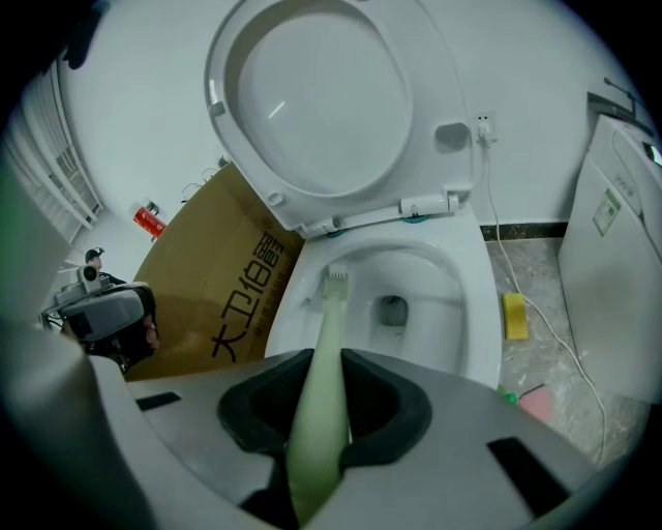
What's the depth to the brush handle located at (319, 405)?
A. 0.071 m B. 0.036 m
Answer: A
Can you measure the bowl located at (471, 310) to the brush handle located at (319, 405)?
A. 0.187 m B. 0.105 m
Answer: A
For the spot at (354, 332) and the bowl located at (471, 310), which is farther from the camera?
A. the spot at (354, 332) B. the bowl located at (471, 310)
Answer: A
